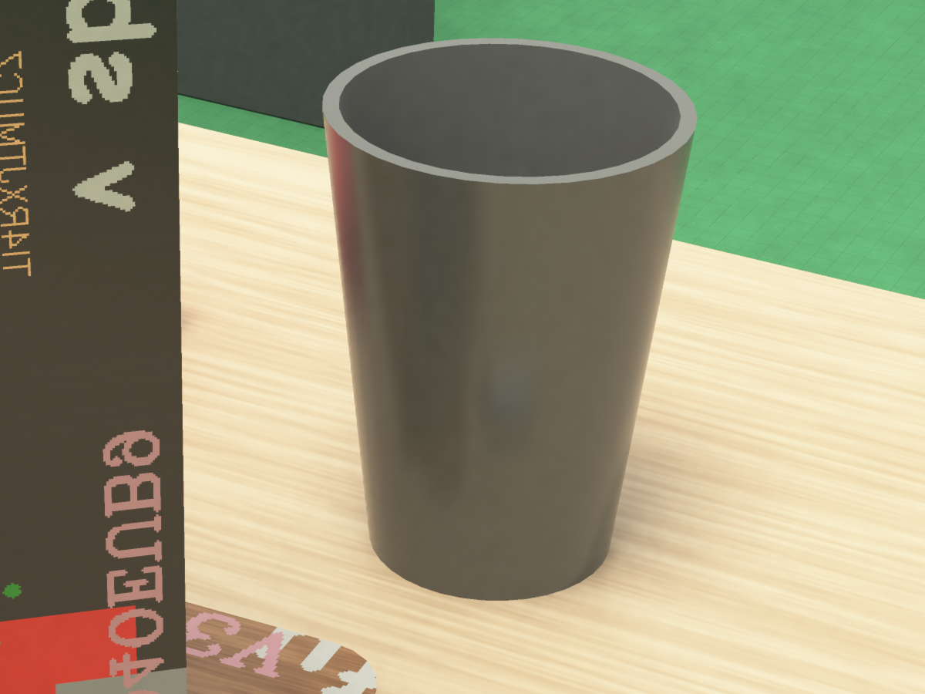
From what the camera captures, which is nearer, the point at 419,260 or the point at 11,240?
the point at 11,240

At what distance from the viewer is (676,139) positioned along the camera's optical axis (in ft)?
1.573

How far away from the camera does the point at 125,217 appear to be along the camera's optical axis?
0.340m

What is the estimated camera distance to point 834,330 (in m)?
0.615

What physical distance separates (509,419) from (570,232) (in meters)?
0.040

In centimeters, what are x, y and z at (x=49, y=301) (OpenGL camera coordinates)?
(-5.2, 0.6, -34.2)

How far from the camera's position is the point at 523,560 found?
0.507 meters

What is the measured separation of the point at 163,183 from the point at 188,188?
33.4 cm

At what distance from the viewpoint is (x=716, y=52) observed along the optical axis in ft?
9.728

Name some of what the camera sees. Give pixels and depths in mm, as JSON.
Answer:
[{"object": "cup", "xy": [500, 298], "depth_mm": 473}]

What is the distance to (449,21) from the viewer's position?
9.907 ft

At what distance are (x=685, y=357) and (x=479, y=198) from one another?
5.86 inches

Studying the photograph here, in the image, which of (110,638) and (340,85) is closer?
(110,638)

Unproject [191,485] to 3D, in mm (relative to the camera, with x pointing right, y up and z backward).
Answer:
(-54, -28, -545)

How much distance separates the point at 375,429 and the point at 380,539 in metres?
0.026

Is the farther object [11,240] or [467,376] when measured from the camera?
[467,376]

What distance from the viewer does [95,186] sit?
1.104 feet

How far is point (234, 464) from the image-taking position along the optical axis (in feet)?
1.814
